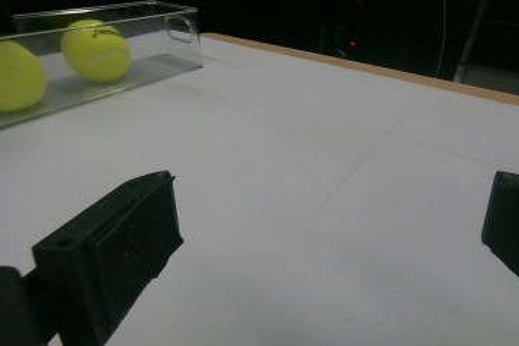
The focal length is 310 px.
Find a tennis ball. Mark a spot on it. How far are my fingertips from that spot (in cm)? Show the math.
Where the fingertips would meet: at (328, 191), depth ≈ 11.2 cm
Tennis ball: at (94, 48), depth ≈ 30.9 cm
Forward = object depth - fingertip depth = 30.9 - 11.2 = 19.7 cm
Right of the fingertips ≈ -21.7 cm
Down from the fingertips ≈ -13.0 cm
Straight-line distance = √(forward² + right² + down²) = √(19.7² + (-21.7)² + (-13.0)²) = 32.1 cm
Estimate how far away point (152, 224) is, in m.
0.075
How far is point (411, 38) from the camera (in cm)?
151.6
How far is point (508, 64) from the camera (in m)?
1.304
